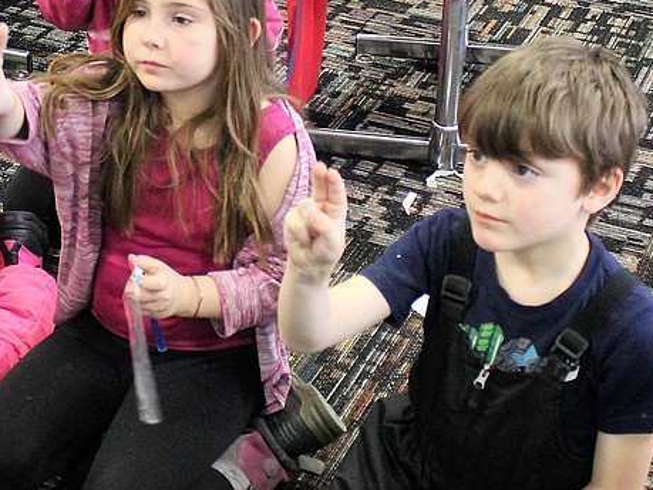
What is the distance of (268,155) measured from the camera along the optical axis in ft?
5.75

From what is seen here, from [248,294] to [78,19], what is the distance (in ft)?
3.10

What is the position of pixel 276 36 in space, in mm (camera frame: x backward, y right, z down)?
(-1941, -76, -317)

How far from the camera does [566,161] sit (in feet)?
4.76

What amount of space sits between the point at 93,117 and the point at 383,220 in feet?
3.34

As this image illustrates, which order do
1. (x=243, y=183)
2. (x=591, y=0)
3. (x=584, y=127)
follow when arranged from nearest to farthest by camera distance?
(x=584, y=127), (x=243, y=183), (x=591, y=0)

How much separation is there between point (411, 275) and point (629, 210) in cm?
126

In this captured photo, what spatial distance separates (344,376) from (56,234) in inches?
23.8

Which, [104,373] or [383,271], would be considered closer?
[383,271]

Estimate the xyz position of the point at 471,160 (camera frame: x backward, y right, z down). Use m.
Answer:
(-1.50, 0.17, -0.10)

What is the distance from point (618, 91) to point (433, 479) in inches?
21.2

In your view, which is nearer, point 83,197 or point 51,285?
point 83,197

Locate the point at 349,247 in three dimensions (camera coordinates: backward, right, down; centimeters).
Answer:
(-256, 4, 0)

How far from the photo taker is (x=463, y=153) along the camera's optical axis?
9.41ft

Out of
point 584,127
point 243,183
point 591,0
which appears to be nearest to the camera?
point 584,127

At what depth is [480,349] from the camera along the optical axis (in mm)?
1555

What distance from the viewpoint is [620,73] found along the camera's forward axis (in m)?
1.51

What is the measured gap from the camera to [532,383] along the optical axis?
5.02 ft

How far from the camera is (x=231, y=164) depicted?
173 centimetres

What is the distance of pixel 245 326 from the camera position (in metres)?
1.78

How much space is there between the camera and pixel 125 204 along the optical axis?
1.79 m

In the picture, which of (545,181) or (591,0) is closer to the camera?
(545,181)

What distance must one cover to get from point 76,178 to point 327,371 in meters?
0.63
